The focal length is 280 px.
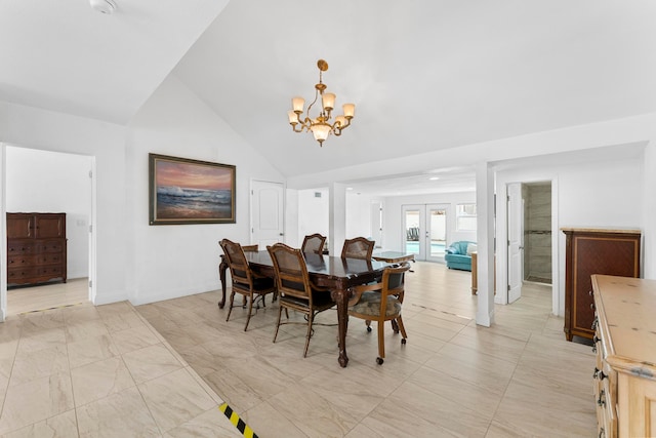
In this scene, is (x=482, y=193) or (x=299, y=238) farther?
(x=299, y=238)

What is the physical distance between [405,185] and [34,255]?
7603 mm

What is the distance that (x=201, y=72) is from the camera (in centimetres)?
434

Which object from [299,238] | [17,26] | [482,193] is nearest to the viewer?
[17,26]

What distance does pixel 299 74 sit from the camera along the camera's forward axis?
11.6 ft

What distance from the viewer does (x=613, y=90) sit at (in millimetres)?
2412

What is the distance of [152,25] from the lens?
6.47 ft

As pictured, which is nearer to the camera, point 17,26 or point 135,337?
point 17,26

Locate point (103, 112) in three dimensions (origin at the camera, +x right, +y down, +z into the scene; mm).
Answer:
(-2789, -1321, 3447)

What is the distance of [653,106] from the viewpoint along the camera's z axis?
241 cm

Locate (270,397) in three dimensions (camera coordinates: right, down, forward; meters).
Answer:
(-0.42, 1.31, 2.04)

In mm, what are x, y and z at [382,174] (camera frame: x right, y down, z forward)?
(901, -724, 4570)

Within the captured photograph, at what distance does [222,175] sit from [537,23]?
15.5ft

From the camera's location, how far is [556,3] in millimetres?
2016

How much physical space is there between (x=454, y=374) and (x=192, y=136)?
504 cm

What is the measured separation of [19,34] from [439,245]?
9537mm

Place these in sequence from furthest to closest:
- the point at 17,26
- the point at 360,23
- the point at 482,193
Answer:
the point at 482,193
the point at 360,23
the point at 17,26

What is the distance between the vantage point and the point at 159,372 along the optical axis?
2.12m

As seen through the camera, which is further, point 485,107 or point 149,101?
point 149,101

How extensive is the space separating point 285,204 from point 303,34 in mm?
3706

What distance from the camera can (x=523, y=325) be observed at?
3467 mm

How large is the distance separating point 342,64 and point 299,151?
2.19 m

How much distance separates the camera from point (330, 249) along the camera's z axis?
538 centimetres
